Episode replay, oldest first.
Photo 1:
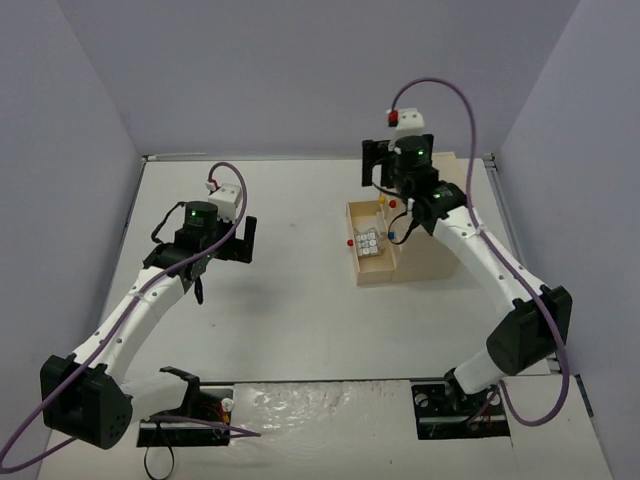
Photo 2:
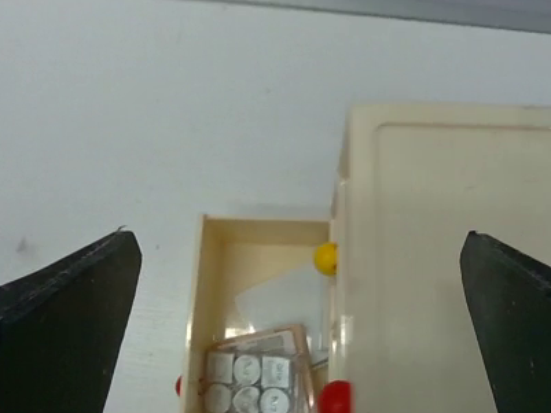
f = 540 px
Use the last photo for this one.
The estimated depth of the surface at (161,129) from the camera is 19.1 in.
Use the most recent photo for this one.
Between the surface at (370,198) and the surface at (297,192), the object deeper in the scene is the surface at (297,192).
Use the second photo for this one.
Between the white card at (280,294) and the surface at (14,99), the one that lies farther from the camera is the surface at (14,99).
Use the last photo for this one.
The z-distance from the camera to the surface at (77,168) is 18.9 in.
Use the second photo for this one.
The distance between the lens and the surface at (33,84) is 20.0 in.
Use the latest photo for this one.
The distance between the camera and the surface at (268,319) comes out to 16.6 in.
